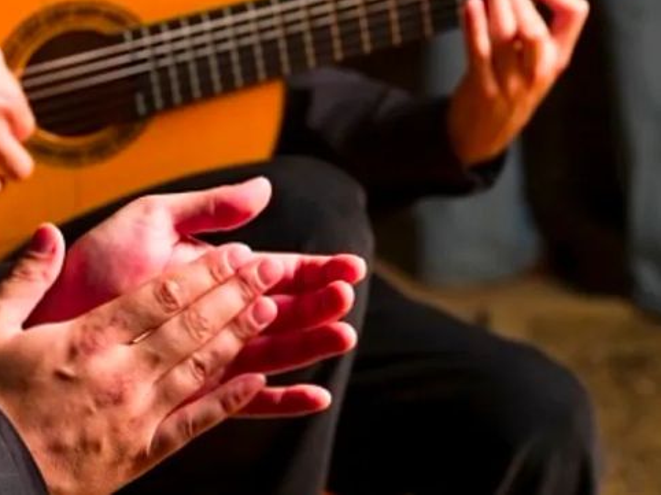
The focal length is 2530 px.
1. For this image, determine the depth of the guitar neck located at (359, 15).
187.1 centimetres
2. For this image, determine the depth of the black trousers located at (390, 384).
172.5 centimetres
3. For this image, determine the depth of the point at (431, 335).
173.7 centimetres
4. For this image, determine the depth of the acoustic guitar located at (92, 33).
181.7 centimetres
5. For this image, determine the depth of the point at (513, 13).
180.2 centimetres
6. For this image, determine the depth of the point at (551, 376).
171.6 centimetres
